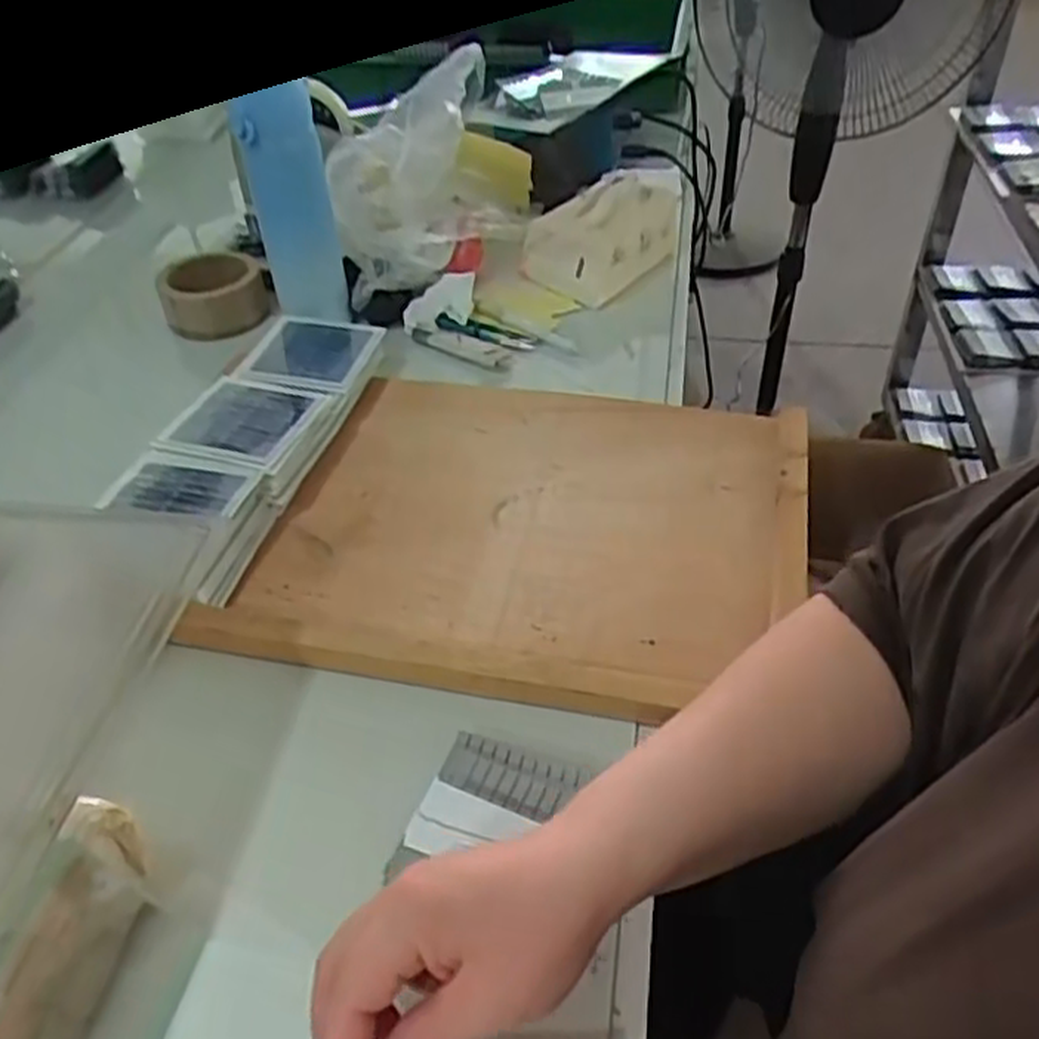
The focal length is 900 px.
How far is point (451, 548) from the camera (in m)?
0.607
